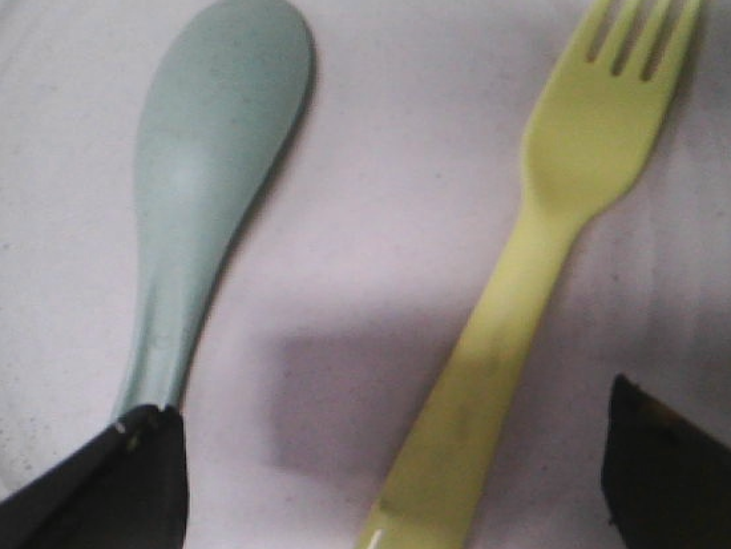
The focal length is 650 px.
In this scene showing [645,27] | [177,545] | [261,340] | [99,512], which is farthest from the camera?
[261,340]

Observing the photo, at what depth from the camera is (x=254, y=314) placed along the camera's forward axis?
0.16 metres

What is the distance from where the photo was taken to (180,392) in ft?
0.53

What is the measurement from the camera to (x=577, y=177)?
0.14 metres

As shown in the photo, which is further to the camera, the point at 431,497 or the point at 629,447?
the point at 431,497

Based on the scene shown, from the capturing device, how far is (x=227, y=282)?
0.16 metres

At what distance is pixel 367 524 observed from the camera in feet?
0.49

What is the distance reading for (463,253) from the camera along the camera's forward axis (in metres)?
0.15

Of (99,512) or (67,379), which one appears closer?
(99,512)

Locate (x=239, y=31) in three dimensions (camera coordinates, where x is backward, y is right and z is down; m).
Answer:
(-0.150, -0.029, -0.055)

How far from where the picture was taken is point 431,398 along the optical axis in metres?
0.15

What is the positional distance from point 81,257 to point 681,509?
5.69 inches

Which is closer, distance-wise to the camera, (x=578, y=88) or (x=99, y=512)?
(x=99, y=512)

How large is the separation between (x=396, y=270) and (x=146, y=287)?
61 millimetres

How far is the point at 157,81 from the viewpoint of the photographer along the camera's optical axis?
0.15 meters

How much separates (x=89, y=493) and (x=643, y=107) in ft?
0.41

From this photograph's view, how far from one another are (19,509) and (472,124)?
0.12m

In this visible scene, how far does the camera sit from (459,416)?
143 millimetres

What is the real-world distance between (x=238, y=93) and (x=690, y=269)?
0.348 ft

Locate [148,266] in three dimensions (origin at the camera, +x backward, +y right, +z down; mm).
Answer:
(-160, -52, -2)

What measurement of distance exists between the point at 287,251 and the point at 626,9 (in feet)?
0.30

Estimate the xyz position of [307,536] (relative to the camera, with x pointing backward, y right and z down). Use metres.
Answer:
(-0.157, -0.014, 0.062)

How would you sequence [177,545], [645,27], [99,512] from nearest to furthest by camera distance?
[99,512]
[177,545]
[645,27]
